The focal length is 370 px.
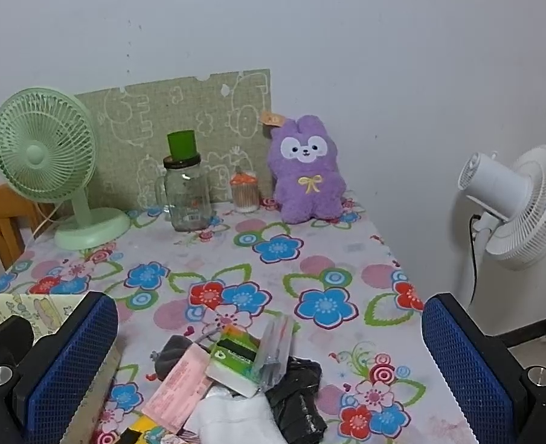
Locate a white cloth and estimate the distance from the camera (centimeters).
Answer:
(242, 438), 28.2 centimeters

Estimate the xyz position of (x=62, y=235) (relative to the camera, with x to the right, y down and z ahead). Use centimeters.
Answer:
(-43.4, 3.6, 68.4)

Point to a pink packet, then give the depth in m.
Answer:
[178,392], 0.321 m

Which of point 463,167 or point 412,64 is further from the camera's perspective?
point 463,167

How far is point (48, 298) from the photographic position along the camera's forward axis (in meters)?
0.354

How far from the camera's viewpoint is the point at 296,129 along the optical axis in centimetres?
73.9

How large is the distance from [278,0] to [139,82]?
0.339 metres

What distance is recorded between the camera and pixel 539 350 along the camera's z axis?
1114 millimetres

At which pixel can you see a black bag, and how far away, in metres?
[299, 405], 0.301 metres

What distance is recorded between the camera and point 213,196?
2.736ft

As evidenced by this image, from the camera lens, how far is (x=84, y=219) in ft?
2.313

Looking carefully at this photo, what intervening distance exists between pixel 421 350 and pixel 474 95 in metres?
0.659

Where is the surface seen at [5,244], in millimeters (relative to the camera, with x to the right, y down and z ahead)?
(-728, 79, 824)

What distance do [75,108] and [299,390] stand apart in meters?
0.539

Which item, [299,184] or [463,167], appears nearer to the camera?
[299,184]

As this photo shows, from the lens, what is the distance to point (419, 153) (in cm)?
81.3

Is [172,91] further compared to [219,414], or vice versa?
[172,91]

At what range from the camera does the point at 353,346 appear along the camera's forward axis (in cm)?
40.2

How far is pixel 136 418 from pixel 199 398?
7.3 cm

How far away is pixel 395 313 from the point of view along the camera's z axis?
442 mm
